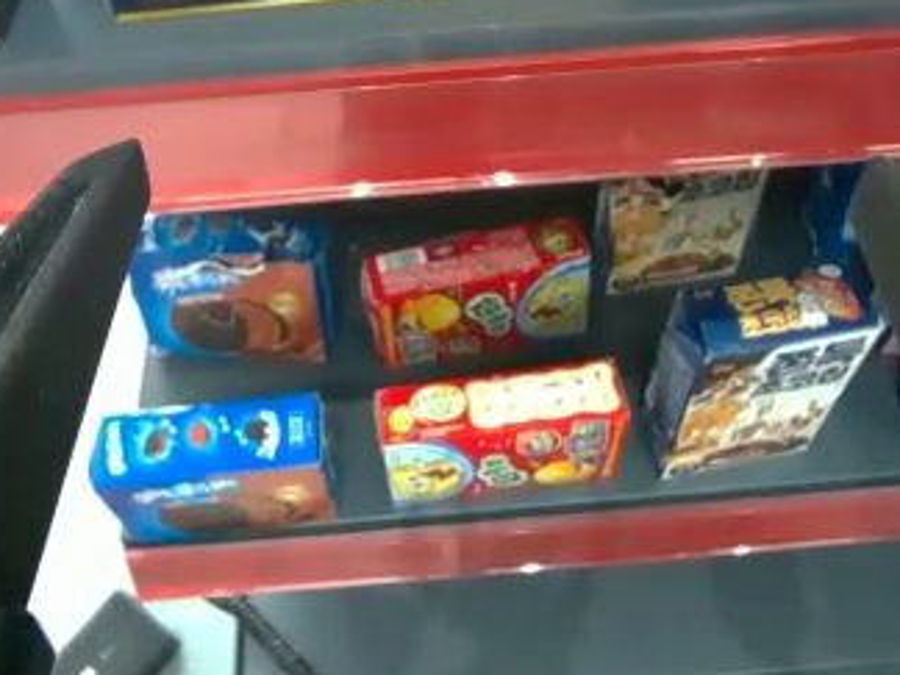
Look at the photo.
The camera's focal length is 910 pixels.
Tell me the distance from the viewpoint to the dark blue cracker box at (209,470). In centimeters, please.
51 cm.

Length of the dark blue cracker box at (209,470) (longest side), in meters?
That's around 0.13 m.

